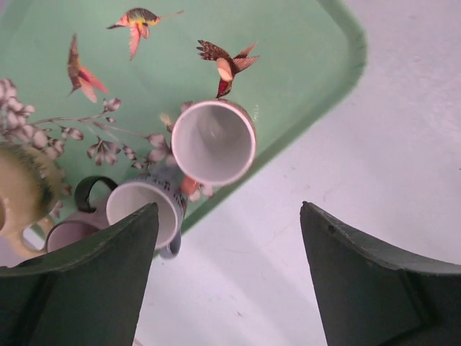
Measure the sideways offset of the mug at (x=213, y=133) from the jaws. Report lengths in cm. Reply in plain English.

The lateral move that lines the hand up with the mug at (x=213, y=133) is 1.9cm to the left.

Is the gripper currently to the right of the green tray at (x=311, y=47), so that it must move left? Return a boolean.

False

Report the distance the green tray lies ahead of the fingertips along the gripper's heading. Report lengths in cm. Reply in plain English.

Ignoring sideways offset, the green tray is ahead of the fingertips along the approach axis by 18.7cm.

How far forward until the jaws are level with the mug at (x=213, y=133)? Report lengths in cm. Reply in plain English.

Moving straight along its axis, the tool tip reaches the level of the mug at (x=213, y=133) after 15.3cm.

